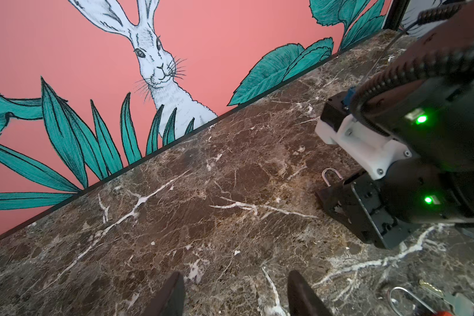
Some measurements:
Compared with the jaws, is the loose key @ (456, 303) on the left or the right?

right

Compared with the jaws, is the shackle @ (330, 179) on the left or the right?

right

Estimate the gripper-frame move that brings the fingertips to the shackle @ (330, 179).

0.165 meters to the right; 0.072 meters down; 0.220 meters forward

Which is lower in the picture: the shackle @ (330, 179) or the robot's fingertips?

the robot's fingertips

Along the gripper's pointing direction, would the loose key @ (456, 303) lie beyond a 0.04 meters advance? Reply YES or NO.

YES

